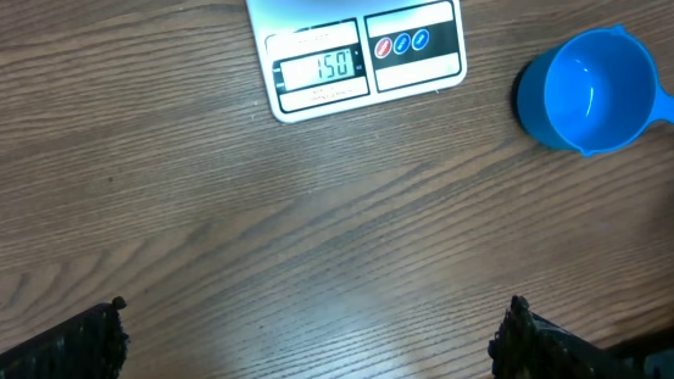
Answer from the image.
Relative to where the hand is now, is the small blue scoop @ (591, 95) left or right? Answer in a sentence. To grasp the small blue scoop @ (591, 95), the jaws have to slide right.
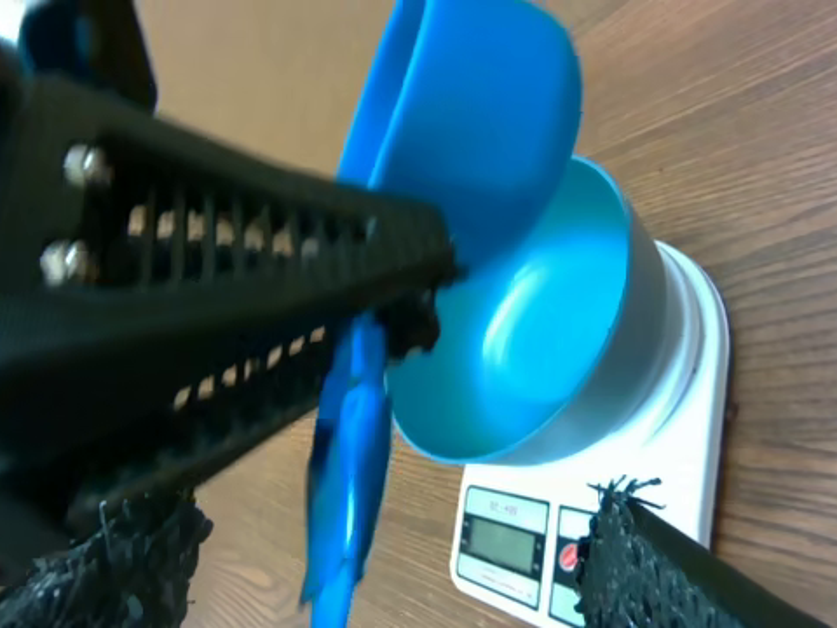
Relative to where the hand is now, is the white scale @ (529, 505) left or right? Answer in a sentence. To grasp the white scale @ (529, 505), the jaws have to slide right.
